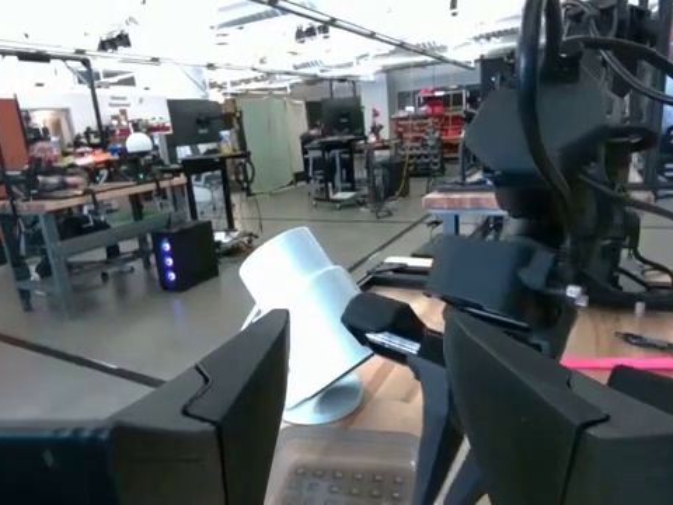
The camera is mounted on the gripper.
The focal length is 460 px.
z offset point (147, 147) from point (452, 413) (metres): 3.9
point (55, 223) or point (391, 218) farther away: point (391, 218)
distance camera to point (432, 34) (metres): 5.9
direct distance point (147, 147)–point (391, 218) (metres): 2.6
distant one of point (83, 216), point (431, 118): point (431, 118)
